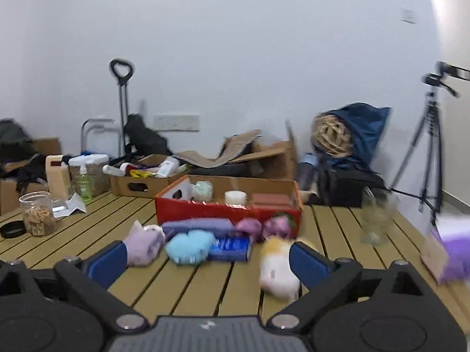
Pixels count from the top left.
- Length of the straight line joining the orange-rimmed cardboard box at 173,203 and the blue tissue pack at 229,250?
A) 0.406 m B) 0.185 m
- B
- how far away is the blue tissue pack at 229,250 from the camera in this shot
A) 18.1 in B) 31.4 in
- A
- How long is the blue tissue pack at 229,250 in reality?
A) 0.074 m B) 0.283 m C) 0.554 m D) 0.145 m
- A
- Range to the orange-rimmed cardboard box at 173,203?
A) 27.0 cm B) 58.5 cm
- B
